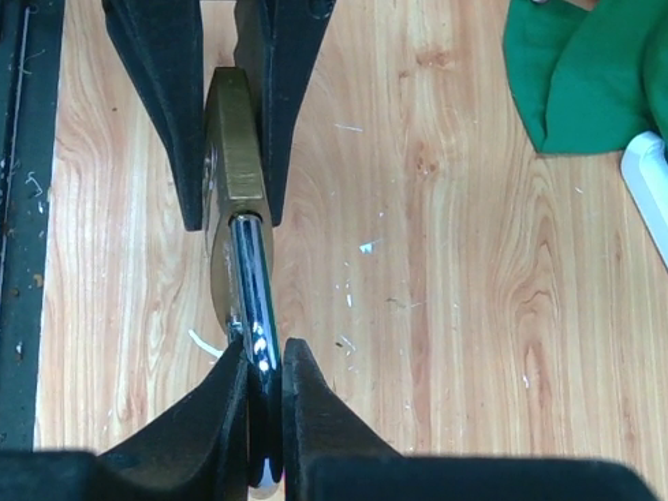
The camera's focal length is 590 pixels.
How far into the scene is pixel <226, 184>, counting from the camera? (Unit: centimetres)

about 14.6 cm

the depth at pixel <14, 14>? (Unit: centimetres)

about 40.3 cm

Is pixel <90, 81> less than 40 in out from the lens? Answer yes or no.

yes

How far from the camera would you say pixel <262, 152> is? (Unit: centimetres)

about 17.6 cm

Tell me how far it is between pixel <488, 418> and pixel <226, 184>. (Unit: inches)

about 14.1 in

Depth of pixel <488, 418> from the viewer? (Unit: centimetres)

about 44.1 cm

